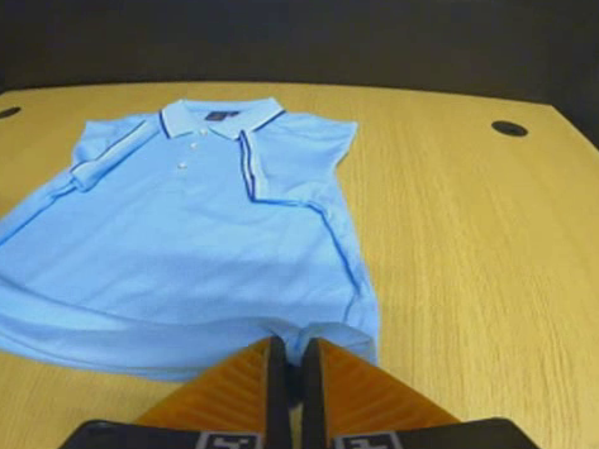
how far the point at (104, 151) from the point at (527, 401)
[A] 103.6 cm [B] 55.8 cm [C] 30.0 cm
B
What distance separates the point at (13, 22) from the camera?
[A] 48.3 cm [B] 216.8 cm [C] 102.4 cm
A
Could you check which is nearer to the camera, the point at (418, 109) or the point at (279, 139)?
[A] the point at (418, 109) [B] the point at (279, 139)
B
Which is closer to where the photo was taken from, the point at (551, 213) or the point at (104, 151)?
[A] the point at (104, 151) [B] the point at (551, 213)
B
